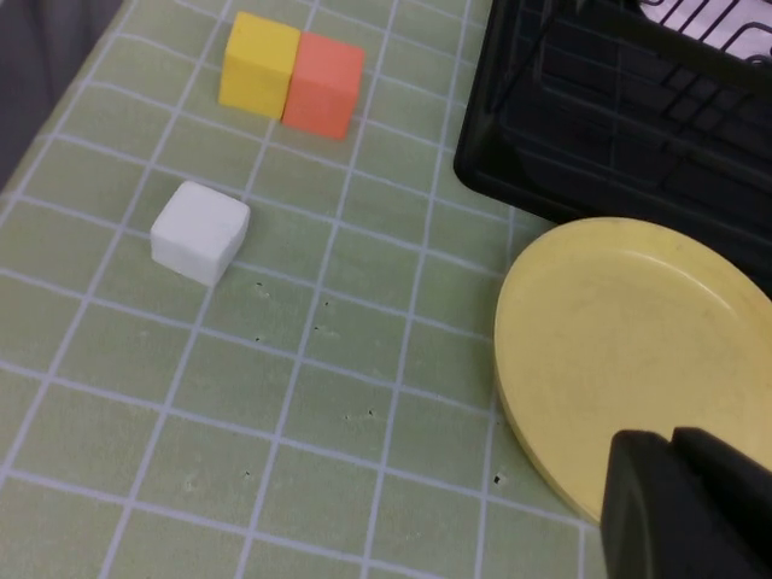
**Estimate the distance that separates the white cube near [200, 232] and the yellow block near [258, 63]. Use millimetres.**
109 mm

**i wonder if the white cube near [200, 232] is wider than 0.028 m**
Yep

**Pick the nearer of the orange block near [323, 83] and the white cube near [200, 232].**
The white cube

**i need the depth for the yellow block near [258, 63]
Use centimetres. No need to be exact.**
39 cm

